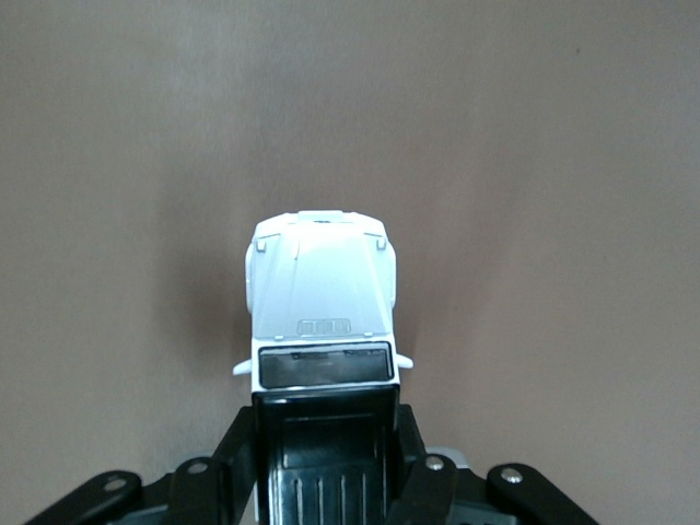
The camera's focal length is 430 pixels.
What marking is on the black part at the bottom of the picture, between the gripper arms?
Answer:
Raised parallel ridges
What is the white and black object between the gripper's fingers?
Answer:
It is a toy vehicle that looks like a jeep.
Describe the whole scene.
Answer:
A black gripper is around a white toy vehicle with a black roof, seen from above. Behind it is a plain brownish-grey surface with soft shadows and nothing else on it.
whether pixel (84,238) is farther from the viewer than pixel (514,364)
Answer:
No
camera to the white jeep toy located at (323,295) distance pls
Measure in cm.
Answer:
13.2 cm, roughly.
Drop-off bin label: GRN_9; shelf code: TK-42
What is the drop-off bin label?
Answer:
The drop-off bin label is GRN_9.
